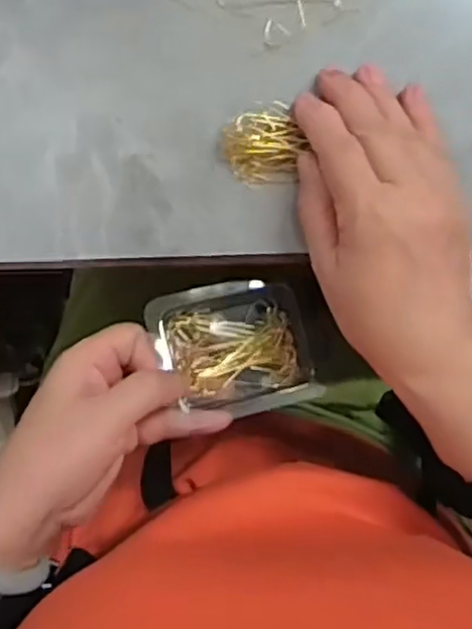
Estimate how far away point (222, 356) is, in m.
0.39
